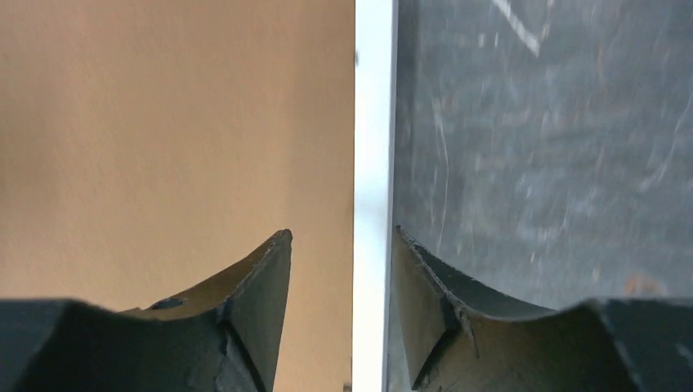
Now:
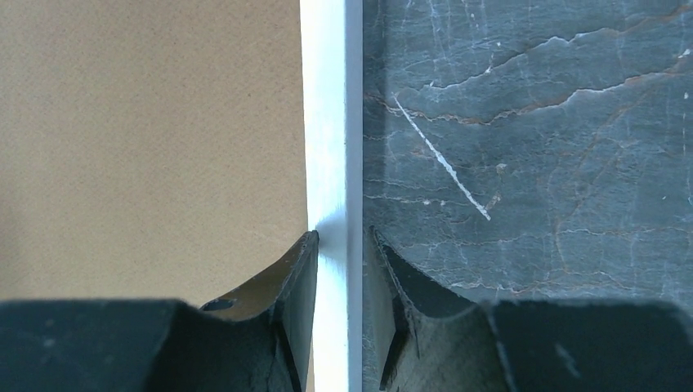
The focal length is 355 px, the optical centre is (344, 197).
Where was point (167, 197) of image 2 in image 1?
[230, 47]
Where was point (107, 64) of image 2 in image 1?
out of view
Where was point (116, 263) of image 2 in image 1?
[166, 123]
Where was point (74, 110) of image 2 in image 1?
out of view
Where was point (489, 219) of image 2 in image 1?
[539, 51]
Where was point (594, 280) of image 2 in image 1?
[630, 101]
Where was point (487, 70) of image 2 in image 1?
out of view
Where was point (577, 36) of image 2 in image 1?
out of view
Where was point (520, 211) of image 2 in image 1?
[568, 40]
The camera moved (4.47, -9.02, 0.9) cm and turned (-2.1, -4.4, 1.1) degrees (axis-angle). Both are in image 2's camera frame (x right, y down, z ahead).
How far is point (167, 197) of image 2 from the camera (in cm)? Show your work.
Match in image 1: (230, 47)
Lens distortion: small
With the camera's turn undone = (230, 47) rotated by (2.1, 4.4, -1.1) degrees = (255, 37)
Parallax in y = 37 − 197 = -160 px
Pixels from centre = 37 − 197 = -160 px
Depth = (focal length × move down − pixels from centre × move ahead) / parallax = (355 × (-9.02) − (-160) × 0.9) / (-160) = (-3202.1 − (-144)) / (-160) = -3058.1 / (-160) = 19.1 cm
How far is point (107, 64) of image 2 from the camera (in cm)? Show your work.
Match in image 1: out of view, so can't triangulate
Depth ≈ 18.1 cm
